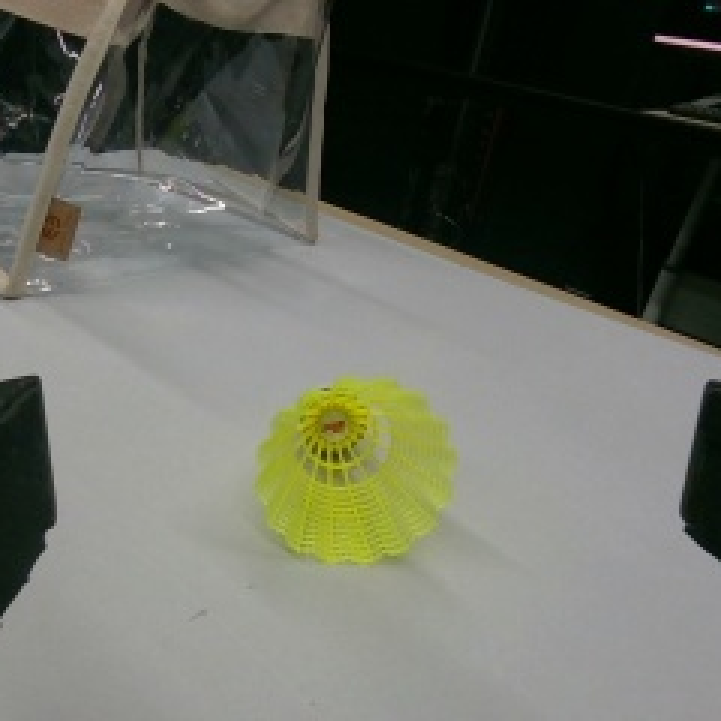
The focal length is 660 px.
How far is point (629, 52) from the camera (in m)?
1.470
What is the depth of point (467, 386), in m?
0.343
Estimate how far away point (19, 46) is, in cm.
41.1
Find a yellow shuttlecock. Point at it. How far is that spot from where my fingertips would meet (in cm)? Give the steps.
Where the fingertips would meet: pixel (362, 397), depth ≈ 11.2 cm
Yellow shuttlecock: pixel (358, 458), depth ≈ 25.1 cm
Forward = object depth − fingertip depth = 25.1 − 11.2 = 13.9 cm
Right of the fingertips ≈ 1.0 cm
Down from the fingertips ≈ 3.1 cm
Distance = √(forward² + right² + down²) = √(13.9² + 1.0² + 3.1²) = 14.3 cm
